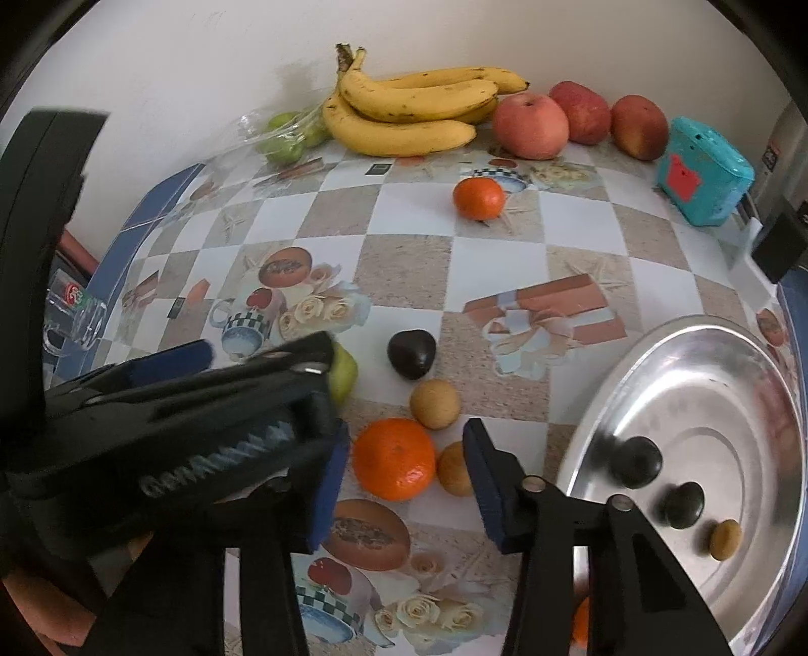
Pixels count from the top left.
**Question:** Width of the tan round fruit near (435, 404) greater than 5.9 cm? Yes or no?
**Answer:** no

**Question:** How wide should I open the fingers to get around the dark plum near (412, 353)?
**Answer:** 2.6 cm

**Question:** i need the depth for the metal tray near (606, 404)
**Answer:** 11.8 cm

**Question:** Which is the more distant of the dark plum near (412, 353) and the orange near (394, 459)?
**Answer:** the dark plum

